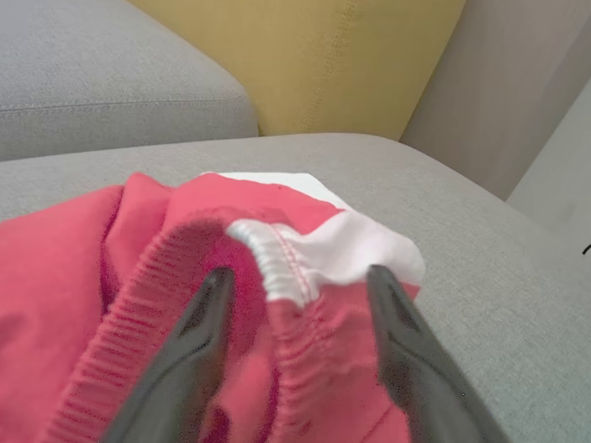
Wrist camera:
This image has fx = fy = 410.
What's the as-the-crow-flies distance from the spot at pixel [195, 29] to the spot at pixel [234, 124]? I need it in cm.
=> 28.6
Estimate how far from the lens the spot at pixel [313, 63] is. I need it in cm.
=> 62.3
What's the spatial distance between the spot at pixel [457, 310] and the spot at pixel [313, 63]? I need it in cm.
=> 46.6
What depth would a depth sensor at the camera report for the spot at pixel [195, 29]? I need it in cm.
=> 78.7
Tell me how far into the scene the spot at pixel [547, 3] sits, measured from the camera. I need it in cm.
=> 65.3
